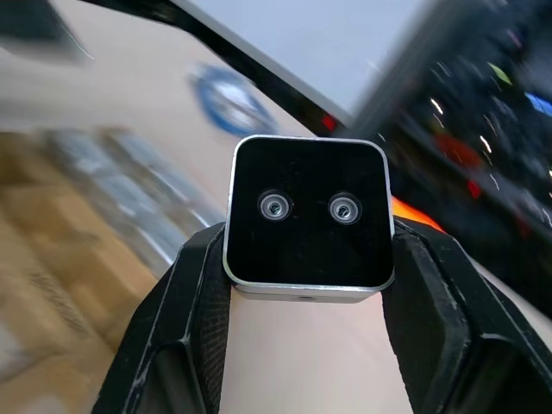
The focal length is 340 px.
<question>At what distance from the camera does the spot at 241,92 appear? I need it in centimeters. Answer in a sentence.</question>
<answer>Relative to the camera, the spot at 241,92 sits at a depth of 54 cm.</answer>
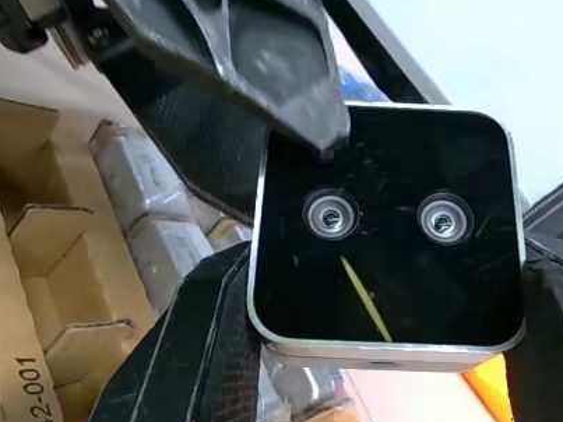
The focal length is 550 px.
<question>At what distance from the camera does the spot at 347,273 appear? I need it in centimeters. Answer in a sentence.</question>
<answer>Relative to the camera, the spot at 347,273 sits at a depth of 9 cm.</answer>
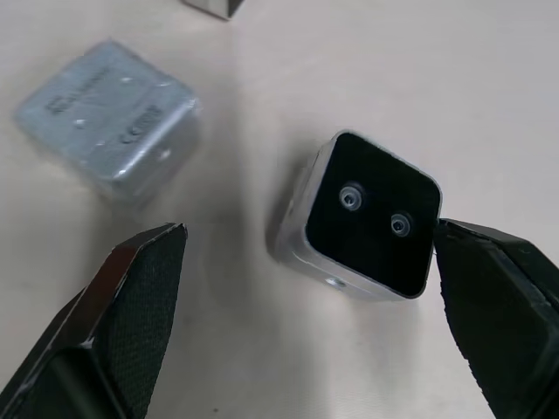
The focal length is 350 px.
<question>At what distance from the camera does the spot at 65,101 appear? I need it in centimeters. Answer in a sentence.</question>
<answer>Relative to the camera, the spot at 65,101 sits at a depth of 11 cm.</answer>
